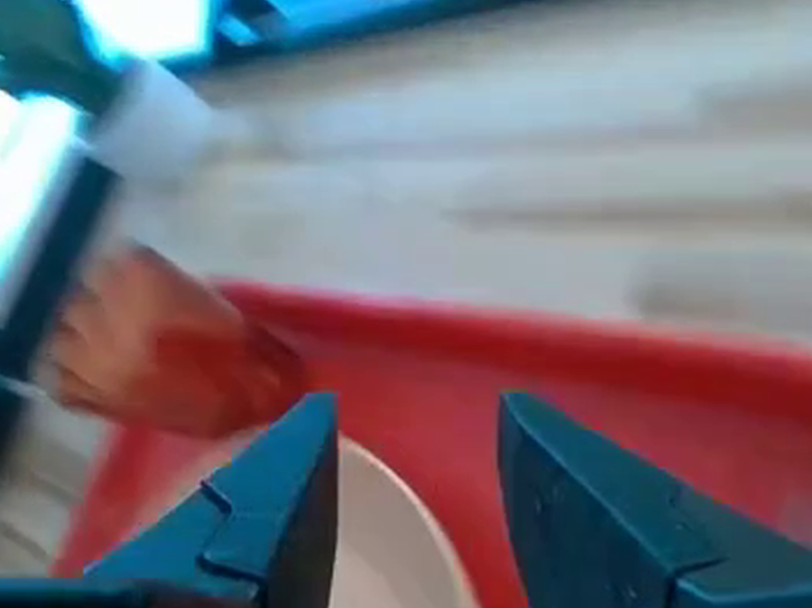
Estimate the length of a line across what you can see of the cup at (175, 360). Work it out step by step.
Real size ≈ 8.0 cm
Edge pixels: (138, 421), (219, 292)
Size in the image = √((219 − 138)² + (421 − 292)²) = 152 px
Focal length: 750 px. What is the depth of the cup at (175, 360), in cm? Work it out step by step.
Distance from the camera = focal length × real size / size in the image = 750 × 8.0 / 152 = 39.5 cm
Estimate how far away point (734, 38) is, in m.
0.349
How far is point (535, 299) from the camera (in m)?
0.362
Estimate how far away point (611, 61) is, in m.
0.391
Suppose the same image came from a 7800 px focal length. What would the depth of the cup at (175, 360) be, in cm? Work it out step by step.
Distance from the camera = focal length × real size / size in the image = 7800 × 8.0 / 152 = 410.5 cm
